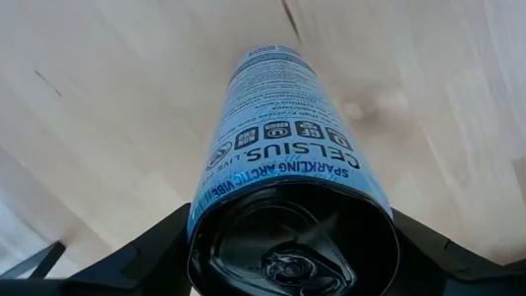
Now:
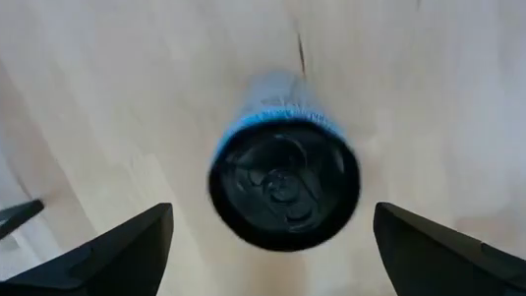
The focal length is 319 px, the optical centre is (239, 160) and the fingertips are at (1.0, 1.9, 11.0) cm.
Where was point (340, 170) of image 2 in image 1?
[363, 219]
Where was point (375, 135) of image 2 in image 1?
[400, 85]
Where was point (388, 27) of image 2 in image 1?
out of view
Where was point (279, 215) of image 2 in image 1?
[293, 295]
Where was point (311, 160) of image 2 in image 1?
[316, 223]
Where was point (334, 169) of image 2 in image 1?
[354, 220]
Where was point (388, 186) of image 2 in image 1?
[430, 143]
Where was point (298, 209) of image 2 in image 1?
[317, 281]
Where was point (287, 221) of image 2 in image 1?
out of view
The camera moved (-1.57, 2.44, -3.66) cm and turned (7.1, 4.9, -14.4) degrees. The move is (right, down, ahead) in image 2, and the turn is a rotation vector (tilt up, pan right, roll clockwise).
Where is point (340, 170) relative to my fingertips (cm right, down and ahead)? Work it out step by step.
Match in image 1: (363, 219)
Lens distortion: small
Corrected for the turn = (363, 219) rotated by (-7.1, -4.9, 14.4) degrees = (313, 285)
Shift in y = 285 - 170 = 115 px
Pixels from centre = 285 - 160 = 125 px
Depth = (focal length × move down - pixels from centre × move ahead) / shift = (319 × 2.44 - 125 × (-3.66)) / 115 = (778.36 - (-457.5)) / 115 = 1235.86 / 115 = 10.7 cm
Right of the camera = (x - centre x) × depth / focal length = (340 - 239) × 10.7 / 319 = 3.4 cm
Down from the camera = (y - centre y) × depth / focal length = (170 - 160) × 10.7 / 319 = 0.3 cm
From the fingertips = (right, down, depth) - fingertips = (3.4, 0.3, 10.7) - (1.0, 1.9, 11.0) = (2.4, -1.6, -0.3) cm
Would closing now pinch that exact spot? maybe
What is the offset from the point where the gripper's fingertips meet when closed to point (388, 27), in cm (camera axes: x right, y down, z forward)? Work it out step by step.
Match in image 1: out of view, so can't triangulate
Depth by eye ≈ 22.6 cm
Right of the camera ≈ 10.7 cm
Down from the camera ≈ -9.6 cm
From the fingertips = (right, down, depth) - fingertips = (10.7, -9.6, 22.6) - (1.0, 1.9, 11.0) = (9.7, -11.5, 11.6) cm
Would closing now pinch that exact spot? no
